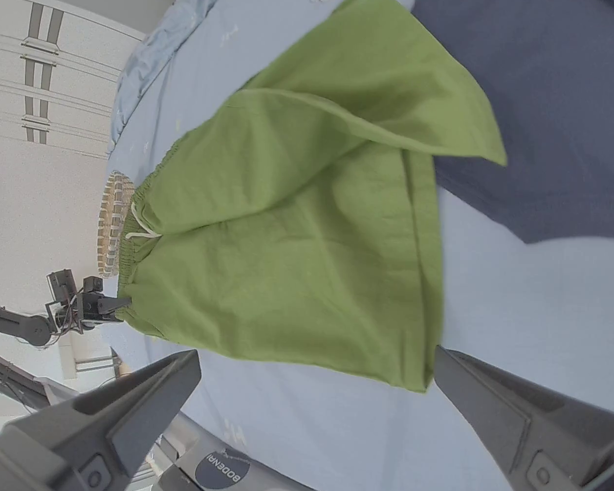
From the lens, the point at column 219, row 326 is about 10.6in away.
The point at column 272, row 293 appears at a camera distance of 9.2in.
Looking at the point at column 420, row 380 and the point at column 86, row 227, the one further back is the point at column 86, row 227.
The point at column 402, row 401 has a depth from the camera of 6.4in.
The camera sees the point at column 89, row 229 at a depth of 95.1in.
